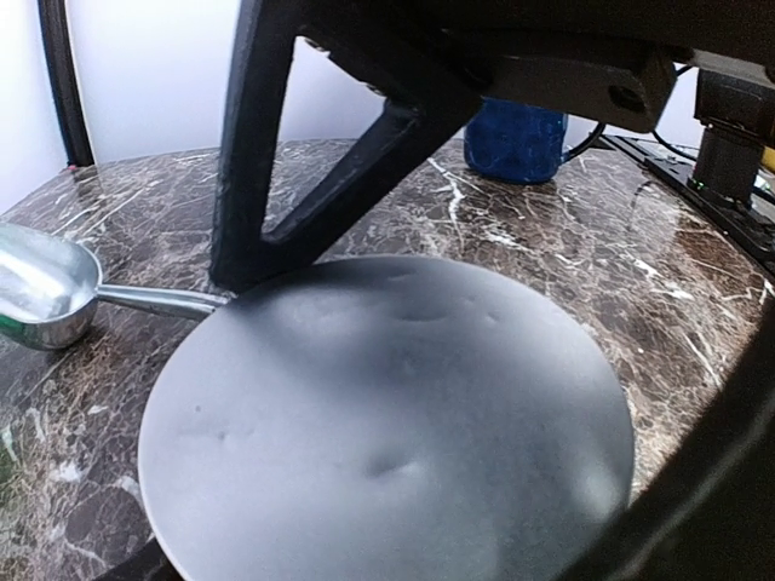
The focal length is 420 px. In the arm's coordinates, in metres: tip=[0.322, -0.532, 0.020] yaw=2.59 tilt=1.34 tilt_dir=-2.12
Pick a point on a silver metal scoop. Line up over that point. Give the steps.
Silver metal scoop: pixel (52, 287)
Where the gripper would land: (388, 512)
Offset right in the picture ≈ -0.165 m
Offset up in the picture ≈ 0.090 m
Picture right, in the arm's axes = (cos(yaw), sin(yaw)) = (cos(2.59), sin(2.59)) = (-0.852, 0.524)
Picture up, in the arm's axes = (-sin(yaw), cos(yaw)) = (-0.524, -0.852)
Move = offset right × picture right + offset up × picture up = -0.165 × (-0.852, 0.524) + 0.090 × (-0.524, -0.852) = (0.093, -0.163) m
Goal = tip + move = (0.322, -0.532) + (0.093, -0.163) = (0.415, -0.695) m
Distance to move = √(0.093² + (-0.163)²) = 0.188 m
Lined up before the move (within 0.02 m)? 0.188 ≥ 0.02, so no
